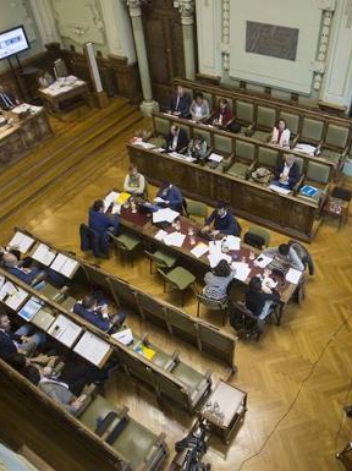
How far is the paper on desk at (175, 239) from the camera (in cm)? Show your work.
Opposite edges: (164, 237), (184, 241)
Real size ≈ 34.2 cm
Size in pixels = √((184 − 164)² + (241 − 237)²) = 20 px
Focal length ≈ 390 px
Distance = focal length × real size ÷ size in pixels = 390 × 34.2 ÷ 20 = 666.9 cm
